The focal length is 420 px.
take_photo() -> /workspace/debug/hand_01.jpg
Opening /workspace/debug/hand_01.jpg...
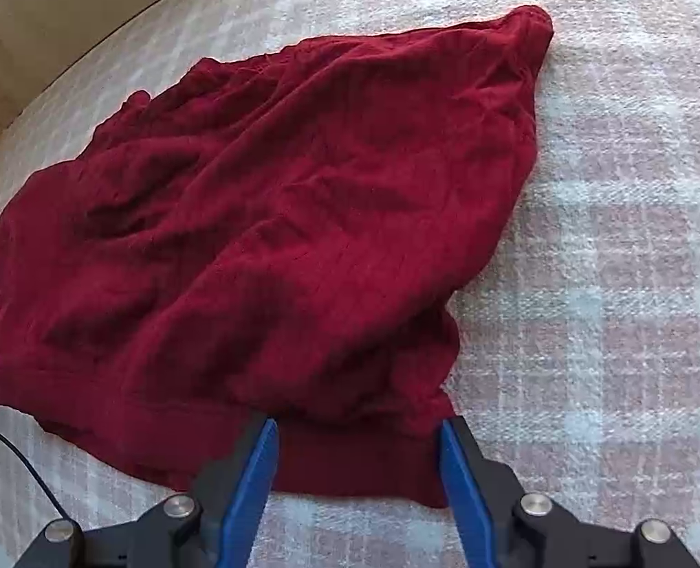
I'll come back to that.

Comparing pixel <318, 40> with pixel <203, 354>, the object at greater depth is pixel <318, 40>.
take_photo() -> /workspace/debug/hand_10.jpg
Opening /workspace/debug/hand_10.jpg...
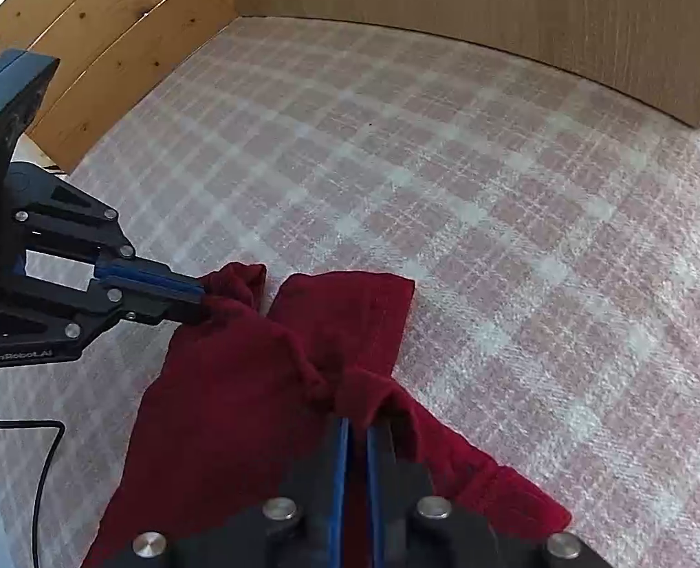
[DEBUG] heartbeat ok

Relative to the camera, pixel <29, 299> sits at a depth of 14.6cm.
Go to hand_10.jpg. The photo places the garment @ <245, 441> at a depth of 15.5cm.
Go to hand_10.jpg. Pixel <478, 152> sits 20.3cm from the camera.
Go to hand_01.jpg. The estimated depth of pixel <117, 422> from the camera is 17.0cm.
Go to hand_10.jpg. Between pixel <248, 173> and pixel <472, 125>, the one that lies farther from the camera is pixel <248, 173>.
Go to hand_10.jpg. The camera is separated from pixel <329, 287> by 18.9cm.
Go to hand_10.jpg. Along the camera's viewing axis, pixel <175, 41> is 46.0cm out.
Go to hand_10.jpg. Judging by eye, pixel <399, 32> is 29.3cm from the camera.
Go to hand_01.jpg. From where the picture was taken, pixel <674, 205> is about 11.7cm away.
